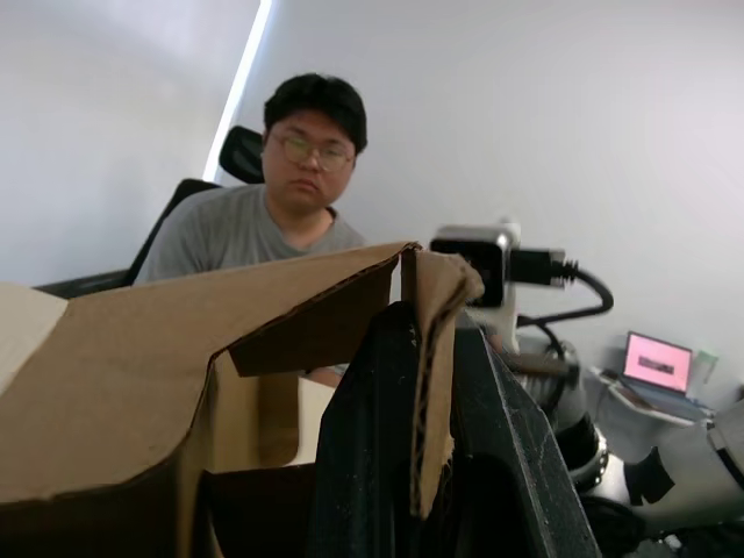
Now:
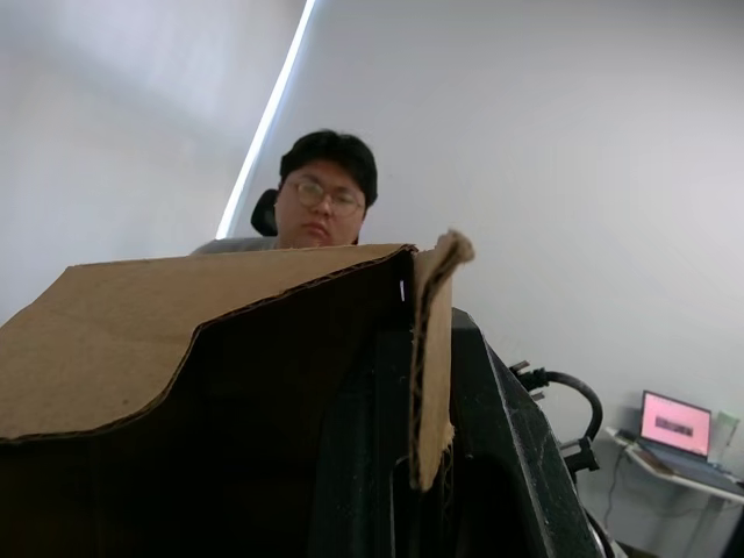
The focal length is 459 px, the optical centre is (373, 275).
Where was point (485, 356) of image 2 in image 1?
on the gripper
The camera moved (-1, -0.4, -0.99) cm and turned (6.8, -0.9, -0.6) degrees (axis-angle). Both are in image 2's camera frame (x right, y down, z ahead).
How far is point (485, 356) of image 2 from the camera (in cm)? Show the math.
In image 1: it moves with the camera, so can't triangulate
Depth ≈ 7.1 cm
